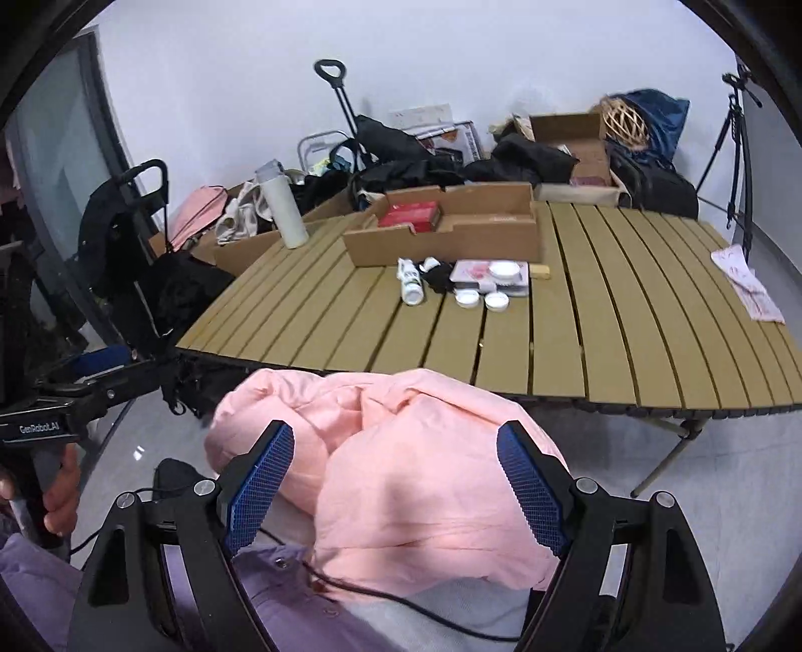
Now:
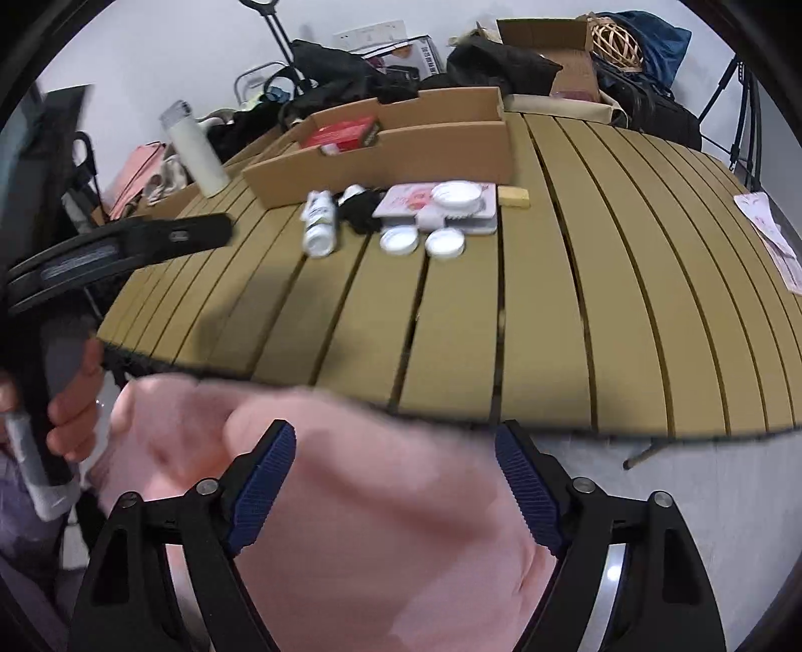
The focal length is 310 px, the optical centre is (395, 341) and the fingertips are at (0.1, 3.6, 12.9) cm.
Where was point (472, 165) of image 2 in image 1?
[513, 249]
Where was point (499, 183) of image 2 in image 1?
[530, 261]
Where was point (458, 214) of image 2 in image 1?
[505, 283]
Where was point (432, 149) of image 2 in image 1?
[487, 237]
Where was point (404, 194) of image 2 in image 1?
[469, 267]
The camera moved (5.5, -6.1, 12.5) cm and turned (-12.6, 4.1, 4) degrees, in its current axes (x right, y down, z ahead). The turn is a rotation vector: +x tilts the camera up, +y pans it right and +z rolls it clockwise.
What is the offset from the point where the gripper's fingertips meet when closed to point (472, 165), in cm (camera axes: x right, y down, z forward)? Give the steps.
Match in image 1: (513, 249)
Lens distortion: too large to triangulate
Depth by eye ≈ 26.2 cm
Right of the camera ≈ 7.6 cm
Down from the camera ≈ -17.2 cm
Offset = (right, down, depth) - fingertips = (7.6, -17.2, 26.2) - (0.1, 3.6, 12.9) = (7.5, -20.8, 13.3) cm
Would the fingertips close on that exact spot? no
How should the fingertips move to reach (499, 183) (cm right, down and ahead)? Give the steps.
Match in image 1: (530, 261)
Lens distortion: too large to triangulate
Depth by eye ≈ 26.8 cm
Right of the camera ≈ 10.4 cm
Down from the camera ≈ -15.8 cm
Offset = (right, down, depth) - fingertips = (10.4, -15.8, 26.8) - (0.1, 3.6, 12.9) = (10.3, -19.4, 13.9) cm
Would the fingertips close on that exact spot? no
